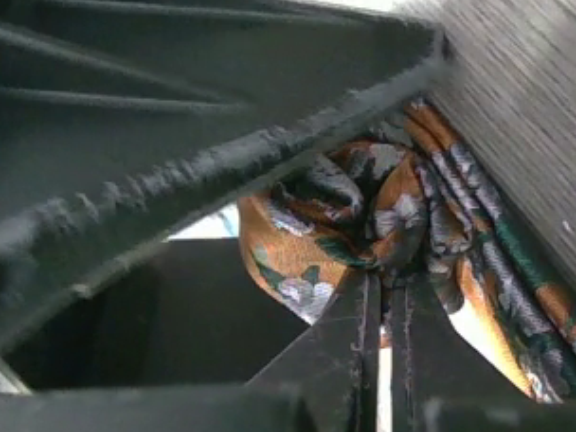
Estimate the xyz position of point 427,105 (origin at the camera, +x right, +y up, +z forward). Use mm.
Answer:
(28, 23, 148)

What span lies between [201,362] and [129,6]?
0.287 feet

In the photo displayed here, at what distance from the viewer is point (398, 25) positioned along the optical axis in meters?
0.130

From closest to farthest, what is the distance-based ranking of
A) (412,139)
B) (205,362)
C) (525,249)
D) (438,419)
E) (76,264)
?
1. (438,419)
2. (76,264)
3. (525,249)
4. (412,139)
5. (205,362)

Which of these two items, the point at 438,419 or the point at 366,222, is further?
the point at 366,222

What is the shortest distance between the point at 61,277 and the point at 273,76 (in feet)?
0.151

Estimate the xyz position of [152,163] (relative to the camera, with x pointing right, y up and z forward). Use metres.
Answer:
(-0.020, 0.008, 0.114)

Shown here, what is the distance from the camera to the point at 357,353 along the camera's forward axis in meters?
0.097

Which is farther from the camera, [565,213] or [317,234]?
[317,234]

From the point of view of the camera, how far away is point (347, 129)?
12.2 centimetres

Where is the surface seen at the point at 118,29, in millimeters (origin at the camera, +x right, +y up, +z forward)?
(-29, 32, 132)

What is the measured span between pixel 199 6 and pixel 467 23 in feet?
0.153

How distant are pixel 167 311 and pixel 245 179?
0.085 m

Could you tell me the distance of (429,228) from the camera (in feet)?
0.504

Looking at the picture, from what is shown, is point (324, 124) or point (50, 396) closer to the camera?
point (50, 396)

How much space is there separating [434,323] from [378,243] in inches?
1.90

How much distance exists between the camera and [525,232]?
133 mm

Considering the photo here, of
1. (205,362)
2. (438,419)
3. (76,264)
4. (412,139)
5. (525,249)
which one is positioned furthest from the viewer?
(205,362)

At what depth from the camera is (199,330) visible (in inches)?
7.43

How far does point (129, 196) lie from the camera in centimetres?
10.7

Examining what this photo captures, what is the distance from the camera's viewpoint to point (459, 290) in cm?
15.5

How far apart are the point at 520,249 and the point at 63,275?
0.077 metres

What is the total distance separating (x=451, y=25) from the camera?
4.98 inches
